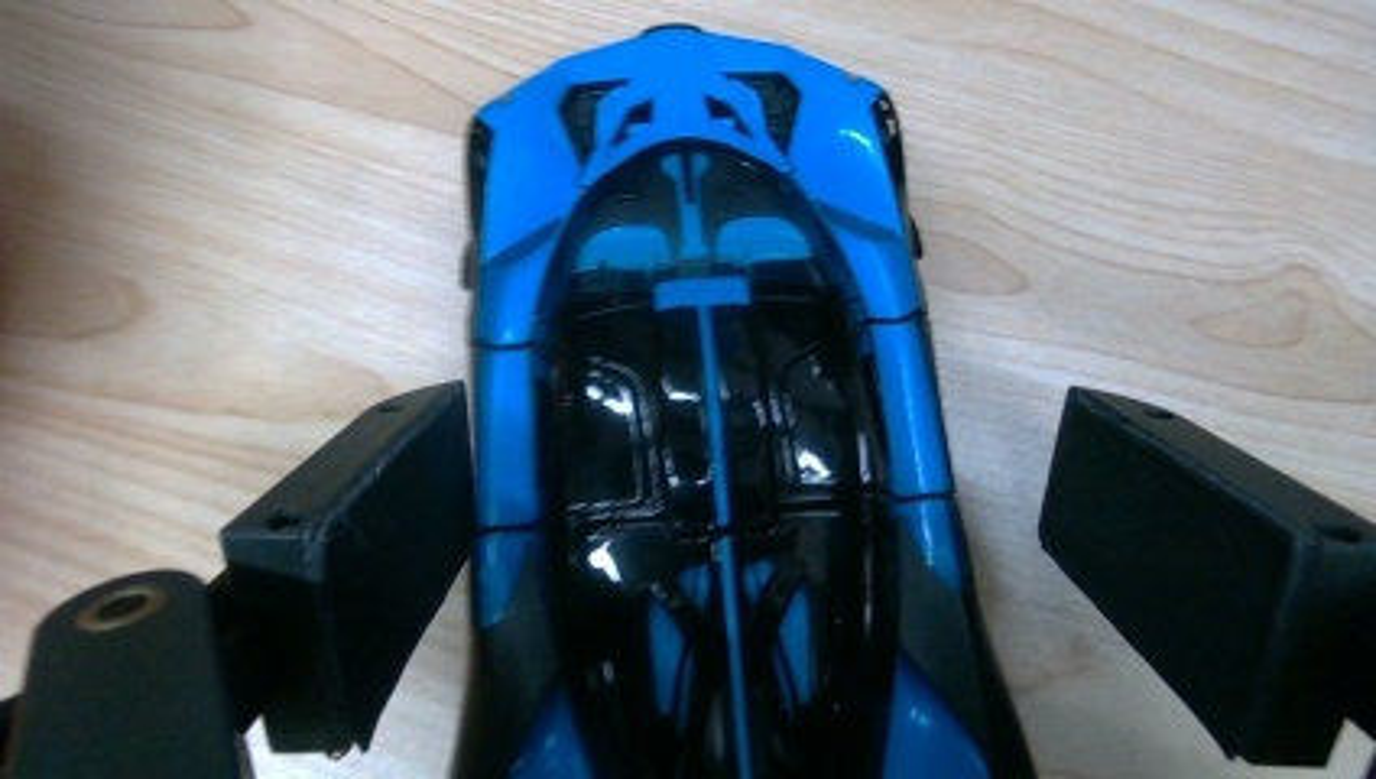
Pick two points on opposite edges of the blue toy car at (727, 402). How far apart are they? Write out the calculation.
Real size ≈ 5.9 cm
Opposite edges: (475, 402), (936, 402)
Size in the image = 936 − 475 = 461 px
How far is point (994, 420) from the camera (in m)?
0.117
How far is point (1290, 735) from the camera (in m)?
0.063
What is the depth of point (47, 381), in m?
0.120
